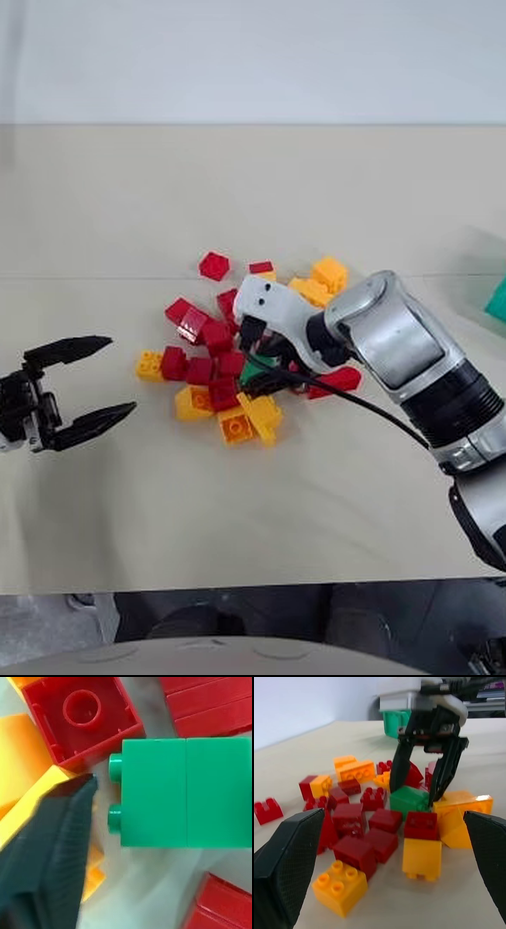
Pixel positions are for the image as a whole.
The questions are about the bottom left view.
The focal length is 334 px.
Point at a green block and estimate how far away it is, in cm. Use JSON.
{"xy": [184, 793], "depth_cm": 9.7}
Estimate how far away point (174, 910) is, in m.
0.116
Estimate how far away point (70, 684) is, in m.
0.117
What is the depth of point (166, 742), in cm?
10.0
